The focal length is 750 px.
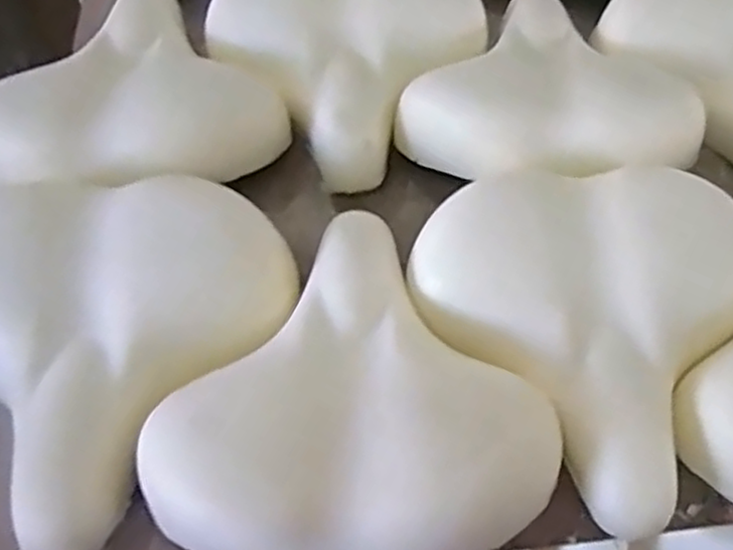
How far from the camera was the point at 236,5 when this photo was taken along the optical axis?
673 mm

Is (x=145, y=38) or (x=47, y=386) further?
(x=145, y=38)

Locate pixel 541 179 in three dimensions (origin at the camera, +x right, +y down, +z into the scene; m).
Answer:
(0.125, -0.069, 0.521)

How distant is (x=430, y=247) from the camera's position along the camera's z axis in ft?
1.69

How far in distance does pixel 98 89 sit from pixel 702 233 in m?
0.47

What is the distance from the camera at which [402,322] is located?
19.49 inches

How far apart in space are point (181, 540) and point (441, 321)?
0.662ft

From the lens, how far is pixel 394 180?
0.62m

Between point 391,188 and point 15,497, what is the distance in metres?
0.34

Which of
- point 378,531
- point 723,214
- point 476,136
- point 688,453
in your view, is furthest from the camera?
point 476,136

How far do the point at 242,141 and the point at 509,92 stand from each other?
21.5 cm

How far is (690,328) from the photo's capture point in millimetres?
472

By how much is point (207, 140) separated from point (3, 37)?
1.05 meters

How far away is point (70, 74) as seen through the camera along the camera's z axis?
0.61 metres

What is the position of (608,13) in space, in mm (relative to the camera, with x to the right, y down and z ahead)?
(224, -242, 669)

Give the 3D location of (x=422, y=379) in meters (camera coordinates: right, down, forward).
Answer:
(0.036, 0.064, 0.469)

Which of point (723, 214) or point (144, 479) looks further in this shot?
point (723, 214)

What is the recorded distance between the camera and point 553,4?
0.68 meters

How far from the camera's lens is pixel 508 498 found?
17.18 inches

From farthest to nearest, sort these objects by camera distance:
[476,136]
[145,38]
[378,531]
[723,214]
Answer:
[145,38] > [476,136] > [723,214] > [378,531]

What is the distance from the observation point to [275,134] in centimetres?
62.0

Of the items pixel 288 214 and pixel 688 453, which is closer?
pixel 688 453

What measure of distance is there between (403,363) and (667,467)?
17.2cm
